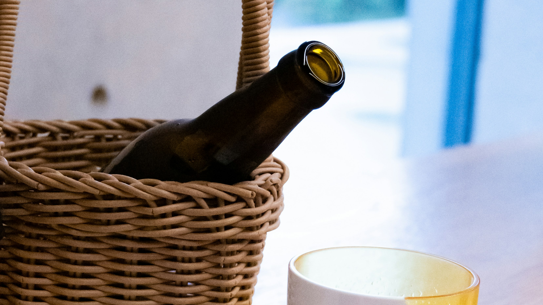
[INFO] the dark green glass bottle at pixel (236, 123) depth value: 62.3 cm
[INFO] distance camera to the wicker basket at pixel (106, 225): 58.9 cm
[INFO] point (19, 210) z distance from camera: 59.9 cm
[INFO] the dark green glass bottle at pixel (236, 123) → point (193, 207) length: 5.4 cm
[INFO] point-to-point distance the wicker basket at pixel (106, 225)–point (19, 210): 4.2 cm
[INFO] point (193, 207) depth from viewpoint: 58.9 cm
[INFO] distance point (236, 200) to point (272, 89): 5.2 cm
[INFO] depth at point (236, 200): 60.3 cm
